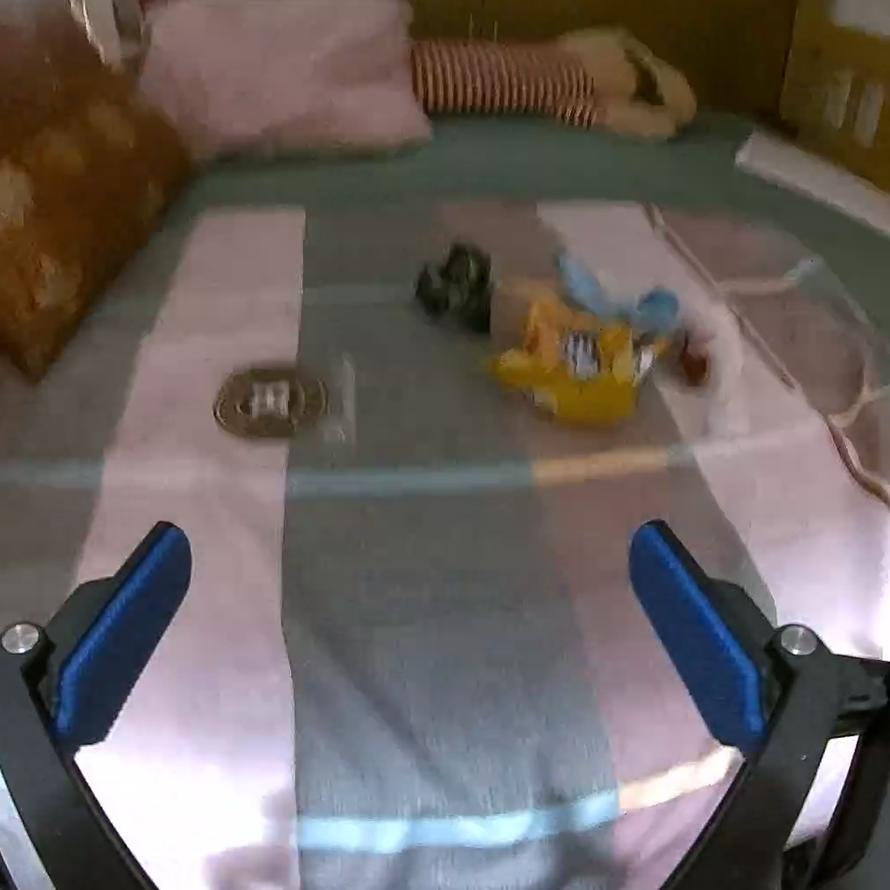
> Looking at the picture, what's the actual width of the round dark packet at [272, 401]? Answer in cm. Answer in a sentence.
The real width of the round dark packet at [272, 401] is roughly 8.3 centimetres.
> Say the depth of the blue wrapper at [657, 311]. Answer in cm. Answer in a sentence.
The blue wrapper at [657, 311] is at a depth of 37.4 centimetres.
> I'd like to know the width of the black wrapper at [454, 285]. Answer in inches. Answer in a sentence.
The real width of the black wrapper at [454, 285] is roughly 2.5 inches.
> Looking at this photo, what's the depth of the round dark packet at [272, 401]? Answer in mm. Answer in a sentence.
The round dark packet at [272, 401] lies at roughly 372 millimetres from the camera.
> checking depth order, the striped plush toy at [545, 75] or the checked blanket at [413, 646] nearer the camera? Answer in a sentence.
Between the striped plush toy at [545, 75] and the checked blanket at [413, 646], the lens is nearest to the checked blanket.
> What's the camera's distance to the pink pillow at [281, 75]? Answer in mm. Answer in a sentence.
In camera coordinates, the pink pillow at [281, 75] has a depth of 737 millimetres.
